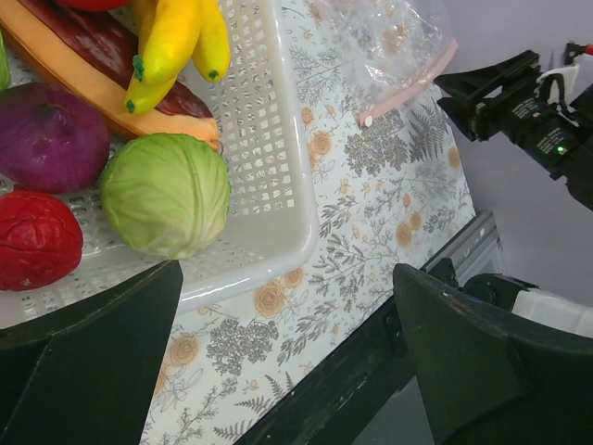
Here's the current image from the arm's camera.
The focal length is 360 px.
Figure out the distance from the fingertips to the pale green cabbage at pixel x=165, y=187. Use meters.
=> 0.138
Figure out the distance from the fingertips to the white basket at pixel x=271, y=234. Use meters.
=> 0.174
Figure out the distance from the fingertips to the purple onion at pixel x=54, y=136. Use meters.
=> 0.186
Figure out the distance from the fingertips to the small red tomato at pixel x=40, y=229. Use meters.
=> 0.167
